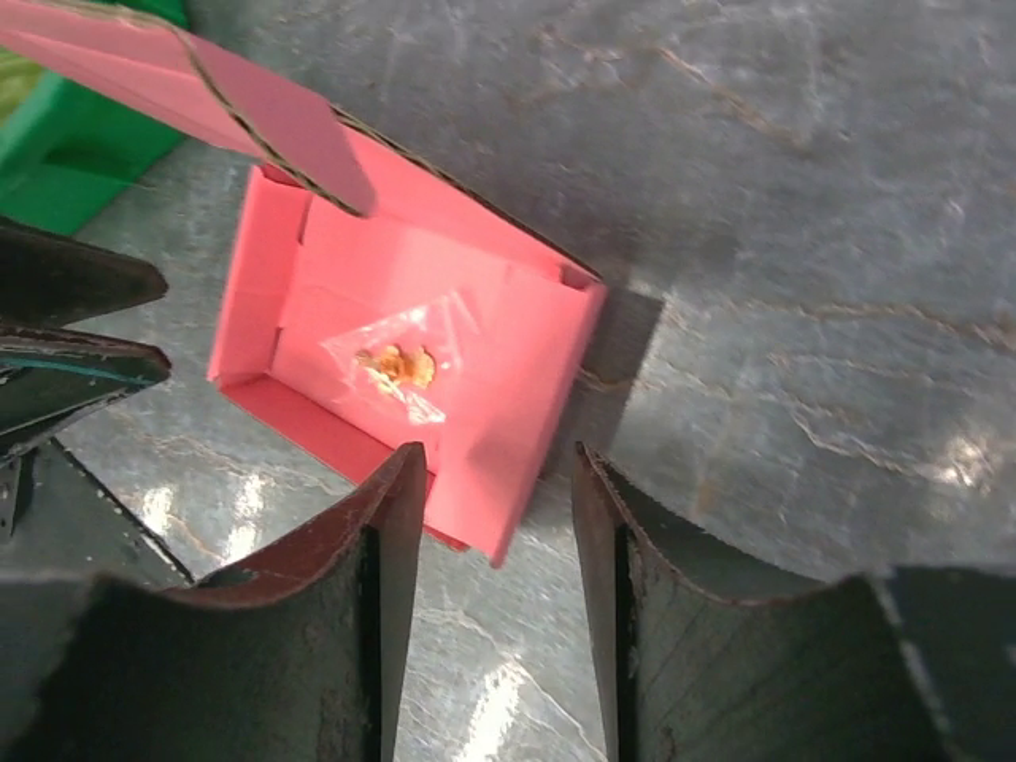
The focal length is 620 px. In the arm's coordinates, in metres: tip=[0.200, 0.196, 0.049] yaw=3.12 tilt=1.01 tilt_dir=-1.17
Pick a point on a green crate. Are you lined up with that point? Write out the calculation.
Green crate: pixel (75, 146)
Spot straight below the gripper: (521, 452)
Error right in the image ≈ -0.195 m
Error up in the image ≈ 0.114 m
Image right, in the arm's axes = (cos(yaw), sin(yaw)) = (cos(3.12), sin(3.12)) = (-1.000, 0.022)
Image up, in the arm's axes = (-sin(yaw), cos(yaw)) = (-0.022, -1.000)
Move = error right · image right + error up · image up = -0.195 · (-1.000, 0.022) + 0.114 · (-0.022, -1.000) = (0.192, -0.118) m
Goal = tip + move = (0.200, 0.196) + (0.192, -0.118) = (0.392, 0.078) m
Length of the move = √(0.192² + (-0.118)²) = 0.225 m
Lined up (within 0.02 m)? 0.225 ≥ 0.02, so no
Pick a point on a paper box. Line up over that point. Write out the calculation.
Paper box: pixel (365, 254)
Spot straight below the gripper: (521, 452)
Error right in the image ≈ -0.076 m
Error up in the image ≈ 0.063 m
Image right, in the arm's axes = (cos(yaw), sin(yaw)) = (cos(3.12), sin(3.12)) = (-1.000, 0.022)
Image up, in the arm's axes = (-sin(yaw), cos(yaw)) = (-0.022, -1.000)
Move = error right · image right + error up · image up = -0.076 · (-1.000, 0.022) + 0.063 · (-0.022, -1.000) = (0.075, -0.065) m
Goal = tip + move = (0.200, 0.196) + (0.075, -0.065) = (0.275, 0.131) m
Length of the move = √(0.075² + (-0.065)²) = 0.099 m
Lined up before the move (within 0.02 m)? 0.099 ≥ 0.02, so no
